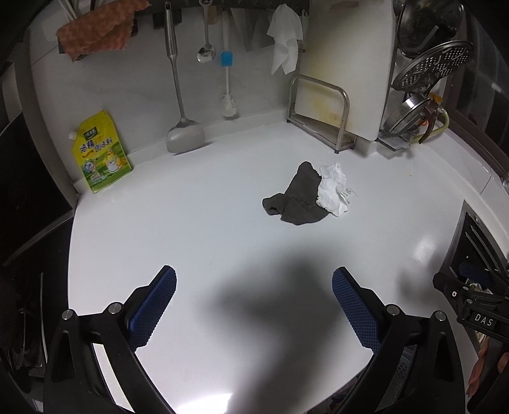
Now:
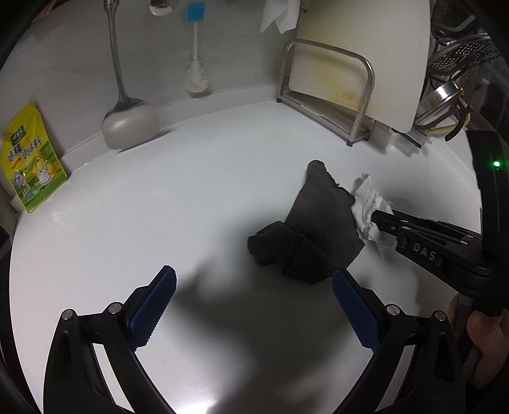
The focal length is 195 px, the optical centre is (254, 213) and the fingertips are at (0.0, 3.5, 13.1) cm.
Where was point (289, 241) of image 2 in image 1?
[285, 200]
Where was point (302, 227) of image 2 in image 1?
[293, 195]
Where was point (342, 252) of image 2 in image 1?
[315, 211]
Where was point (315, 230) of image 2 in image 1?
[300, 198]
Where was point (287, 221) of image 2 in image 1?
[285, 193]
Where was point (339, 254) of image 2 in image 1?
[314, 212]
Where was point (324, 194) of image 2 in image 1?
[308, 179]
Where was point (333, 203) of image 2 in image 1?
[313, 185]
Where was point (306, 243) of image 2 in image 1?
[293, 201]
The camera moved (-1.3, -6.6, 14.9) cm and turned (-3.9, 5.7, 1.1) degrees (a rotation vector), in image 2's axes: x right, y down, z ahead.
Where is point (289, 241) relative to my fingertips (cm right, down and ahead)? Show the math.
Same point in image 1: (285, 200)
Lens distortion: small
Without the rotation = (285, 200) rotated by (3.9, -5.7, -1.1) degrees = (265, 186)
Parallax in y = 186 - 241 = -55 px
Pixels from centre = 186 - 213 = -27 px
Depth = (focal length × move down - pixels from centre × move ahead) / parallax = (195 × (-6.6) - (-27) × 14.9) / (-55) = (-1287 - (-402.3)) / (-55) = -884.7 / (-55) = 16.1 cm
Right of the camera = (x - centre x) × depth / focal length = (289 - 254) × 16.1 / 195 = 2.9 cm
Down from the camera = (y - centre y) × depth / focal length = (241 - 213) × 16.1 / 195 = 2.3 cm
From the fingertips = (right, down, depth) - fingertips = (2.9, 2.3, 16.1) - (0.0, 3.5, 13.1) = (2.9, -1.2, 3.0) cm
Is that point where the fingertips would close? no
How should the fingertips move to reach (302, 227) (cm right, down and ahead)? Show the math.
Same point in image 1: (293, 195)
Lens distortion: small
Without the rotation = (293, 195) rotated by (3.9, -5.7, -1.1) degrees = (273, 181)
Parallax in y = 181 - 227 = -46 px
Pixels from centre = 181 - 213 = -32 px
Depth = (focal length × move down - pixels from centre × move ahead) / parallax = (195 × (-6.6) - (-32) × 14.9) / (-46) = (-1287 - (-476.8)) / (-46) = -810.2 / (-46) = 17.6 cm
Right of the camera = (x - centre x) × depth / focal length = (302 - 254) × 17.6 / 195 = 4.3 cm
Down from the camera = (y - centre y) × depth / focal length = (227 - 213) × 17.6 / 195 = 1.3 cm
From the fingertips = (right, down, depth) - fingertips = (4.3, 1.3, 17.6) - (0.0, 3.5, 13.1) = (4.3, -2.2, 4.5) cm
Is that point where the fingertips would close? no
